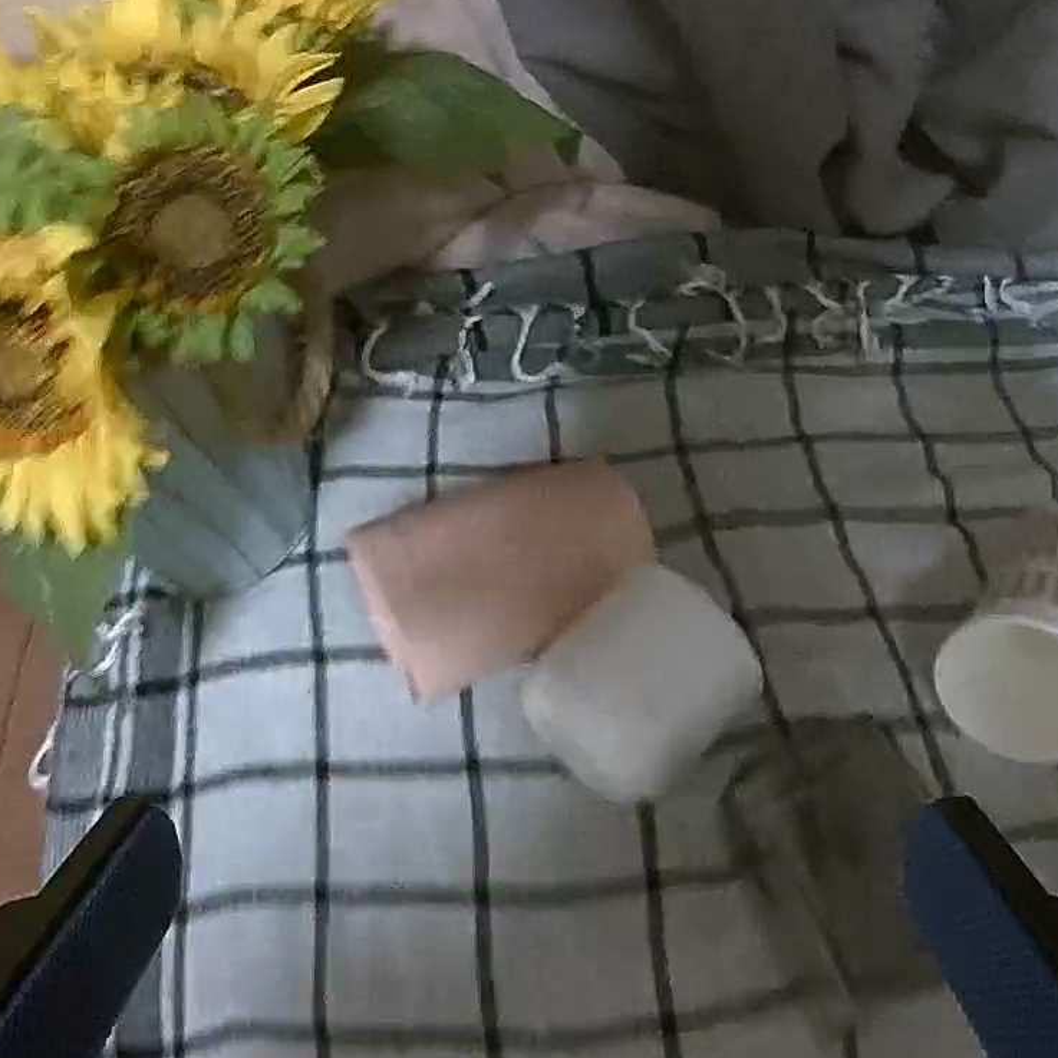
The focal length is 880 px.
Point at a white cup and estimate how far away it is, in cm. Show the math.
Position in the image: (646, 678)
Edges: (582, 618), (703, 756)
Size in pixels = sqrt((703 - 582)^2 + (756 - 618)^2) = 184 px
Real size: about 6.3 cm
Depth = focal length * real size / size in pixels = 880 * 6.3 / 184 = 30.1 cm
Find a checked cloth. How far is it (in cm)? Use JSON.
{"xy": [494, 1014], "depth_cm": 27.4}
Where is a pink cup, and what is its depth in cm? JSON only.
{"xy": [503, 569], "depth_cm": 31.6}
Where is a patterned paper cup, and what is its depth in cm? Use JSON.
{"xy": [1041, 635], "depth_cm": 27.2}
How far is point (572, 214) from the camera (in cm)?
45.4
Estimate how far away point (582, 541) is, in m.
0.33
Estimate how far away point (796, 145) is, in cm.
38.6
